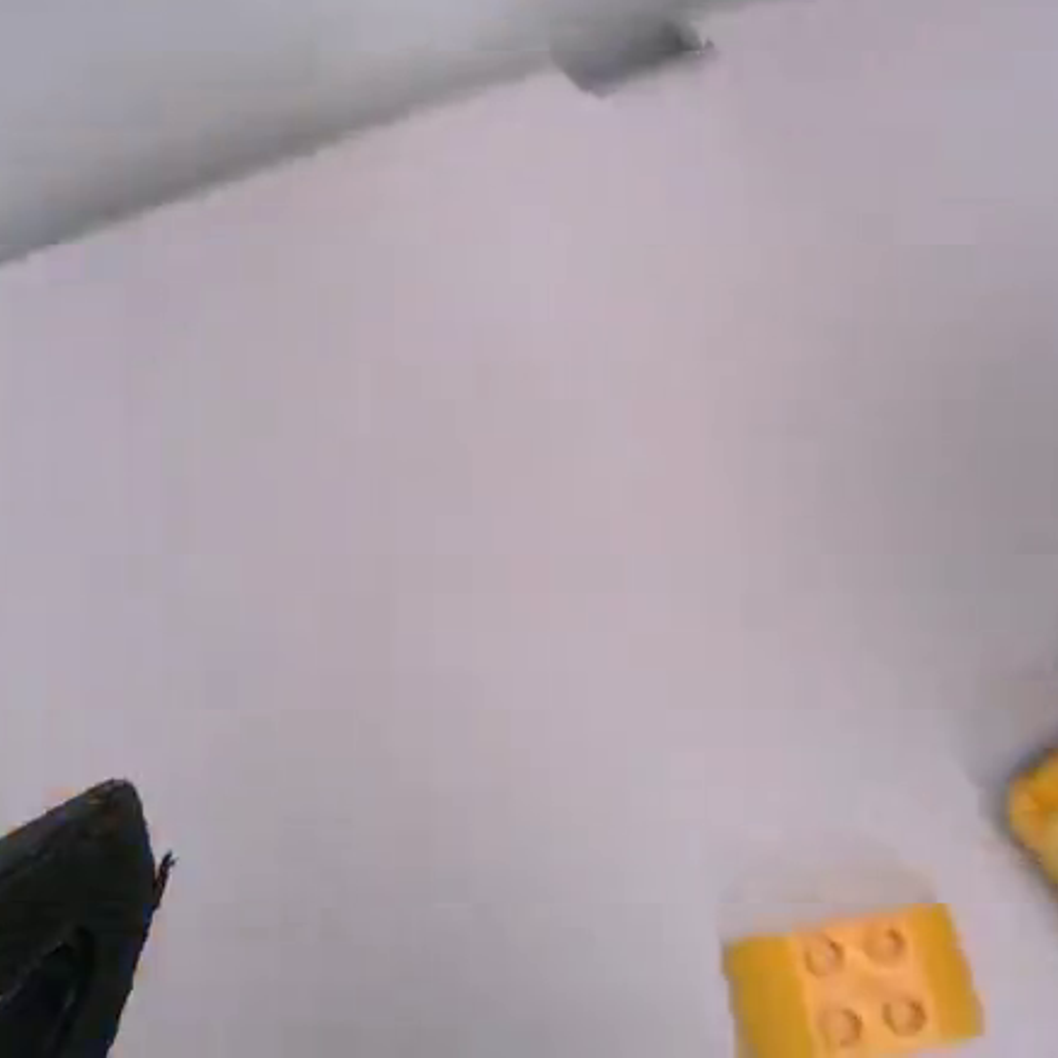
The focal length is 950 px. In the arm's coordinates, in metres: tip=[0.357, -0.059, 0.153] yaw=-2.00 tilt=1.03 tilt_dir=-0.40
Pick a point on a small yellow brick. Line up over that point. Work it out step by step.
Small yellow brick: at (853, 986)
Going straight down, the gripper lands at: (657, 992)
Error right in the image ≈ 0.050 m
Error up in the image ≈ 0.000 m
Image right, in the arm's axes = (cos(yaw), sin(yaw)) = (cos(-2.00), sin(-2.00)) = (-0.416, -0.909)
Image up, in the arm's axes = (-sin(yaw), cos(yaw)) = (0.909, -0.416)
Move = error right * image right + error up * image up = 0.050 * (-0.416, -0.909) + 0.000 * (0.909, -0.416) = (-0.021, -0.045) m
Target = tip + move = (0.357, -0.059) + (-0.021, -0.045) = (0.336, -0.104) m
Distance to move = sqrt((-0.021)^2 + (-0.045)^2) = 0.050 m
Already lined up (within 0.02 m)? 0.050 >= 0.02, so no
